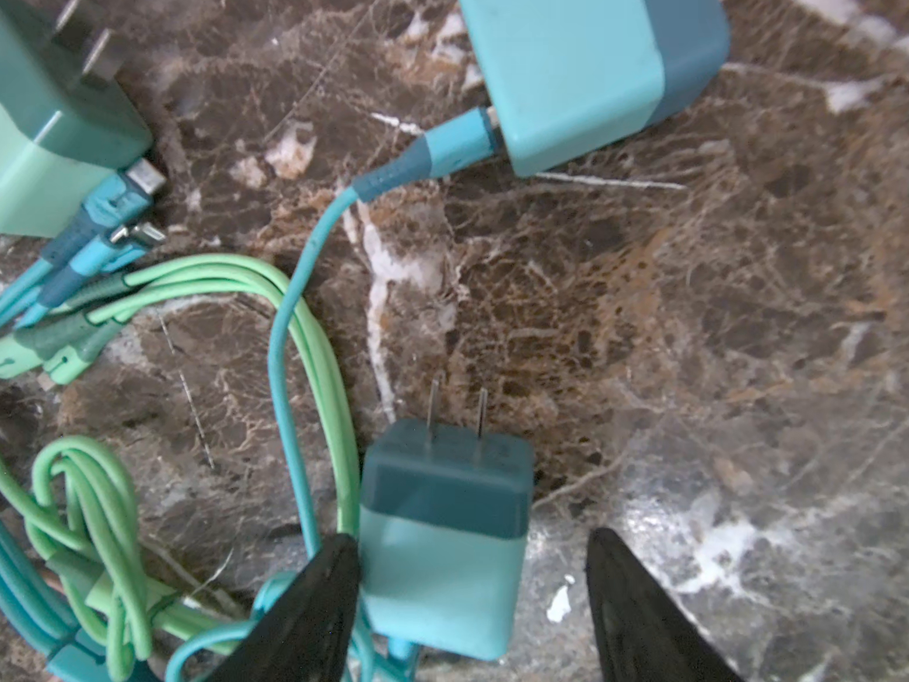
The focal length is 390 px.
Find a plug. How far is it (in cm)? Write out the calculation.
Pixel: (448, 479)
Edges: (361, 508), (527, 528)
Span in pixels = sqrt((527 - 361)**2 + (528 - 508)**2) = 167 px
Actual span ~ 4.0 cm
Distance from the camera = focal length * actual span / span in pixels = 390 * 4.0 / 167 = 9.3 cm
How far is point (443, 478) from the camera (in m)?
0.091
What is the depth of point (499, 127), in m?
0.087
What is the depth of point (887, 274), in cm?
9.6
